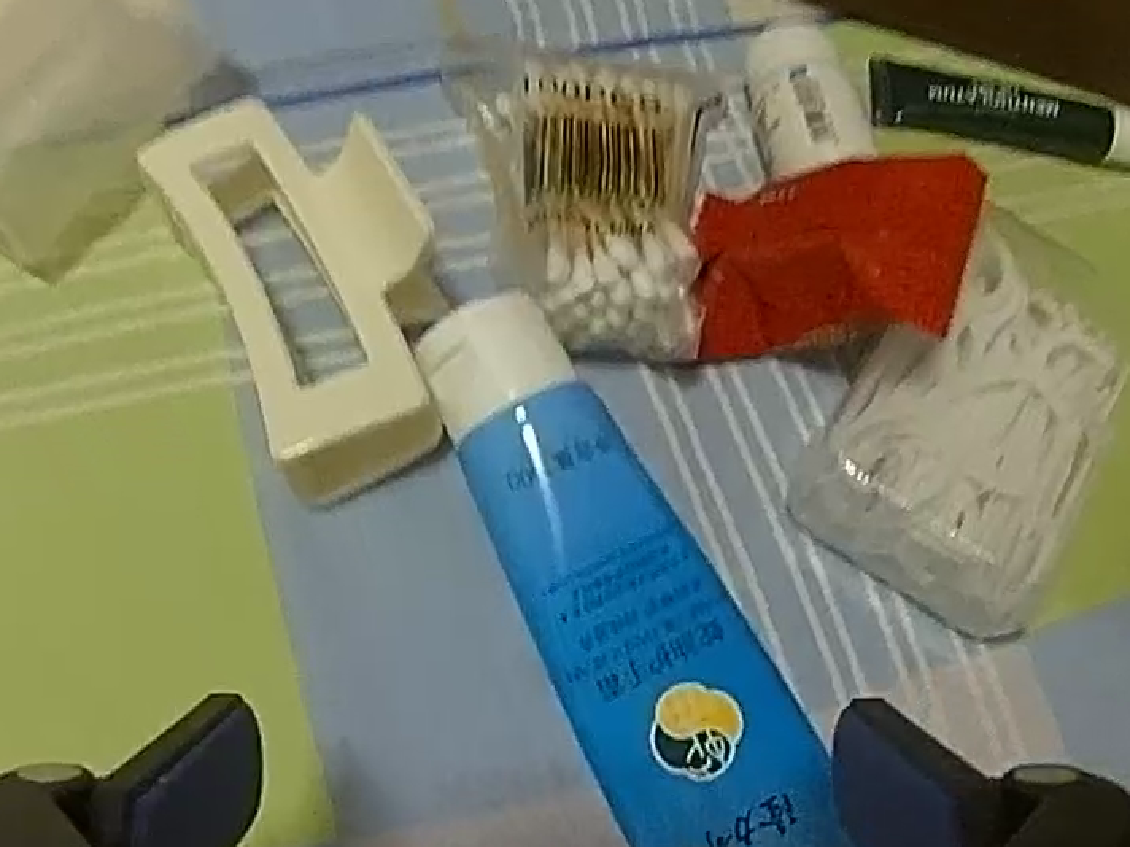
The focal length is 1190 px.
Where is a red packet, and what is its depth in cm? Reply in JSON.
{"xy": [828, 253], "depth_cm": 23.2}
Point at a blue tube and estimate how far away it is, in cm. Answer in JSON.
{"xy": [639, 653], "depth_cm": 21.0}
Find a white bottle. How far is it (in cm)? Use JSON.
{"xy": [803, 89], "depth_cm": 26.7}
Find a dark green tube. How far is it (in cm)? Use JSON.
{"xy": [1005, 102], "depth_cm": 29.3}
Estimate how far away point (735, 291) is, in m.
0.249
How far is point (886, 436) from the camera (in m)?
0.232
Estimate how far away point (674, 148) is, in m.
0.260
